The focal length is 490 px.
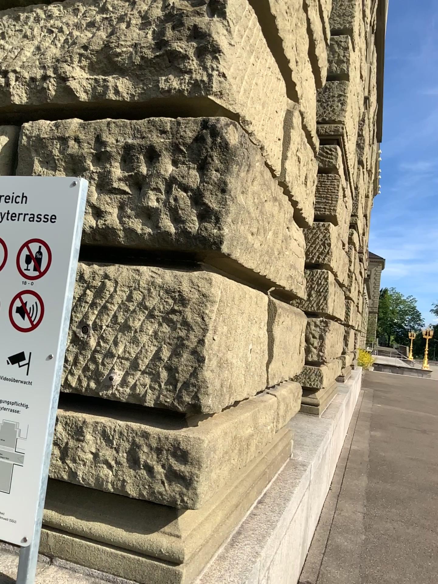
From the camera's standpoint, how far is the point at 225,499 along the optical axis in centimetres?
194

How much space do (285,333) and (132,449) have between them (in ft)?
4.85

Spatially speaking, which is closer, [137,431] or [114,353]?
[137,431]

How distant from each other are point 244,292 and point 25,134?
101cm

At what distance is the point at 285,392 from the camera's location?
2.75 m

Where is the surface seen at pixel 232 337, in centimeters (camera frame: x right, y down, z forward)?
(5, 19, 178)

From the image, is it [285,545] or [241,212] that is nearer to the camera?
[241,212]

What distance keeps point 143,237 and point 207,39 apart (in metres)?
0.69

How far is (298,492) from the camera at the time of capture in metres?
2.54

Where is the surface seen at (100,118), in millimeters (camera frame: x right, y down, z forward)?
(-431, -611, 1781)

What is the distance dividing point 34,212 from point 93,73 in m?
0.58

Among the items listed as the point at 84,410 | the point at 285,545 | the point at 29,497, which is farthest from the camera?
the point at 285,545

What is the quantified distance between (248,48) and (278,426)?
186 centimetres

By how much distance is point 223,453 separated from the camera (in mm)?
1830

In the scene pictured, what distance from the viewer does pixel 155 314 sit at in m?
1.55

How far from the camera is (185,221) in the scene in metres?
1.55

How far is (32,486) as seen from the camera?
141 cm

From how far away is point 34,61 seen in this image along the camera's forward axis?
185 cm

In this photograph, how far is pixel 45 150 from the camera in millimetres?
1771

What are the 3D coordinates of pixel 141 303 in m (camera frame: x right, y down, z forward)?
(-0.25, 0.06, 1.57)

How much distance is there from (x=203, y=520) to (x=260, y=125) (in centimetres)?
155

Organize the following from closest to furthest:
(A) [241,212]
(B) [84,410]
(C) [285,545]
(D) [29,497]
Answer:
(D) [29,497], (B) [84,410], (A) [241,212], (C) [285,545]

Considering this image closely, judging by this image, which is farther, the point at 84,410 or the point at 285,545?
the point at 285,545
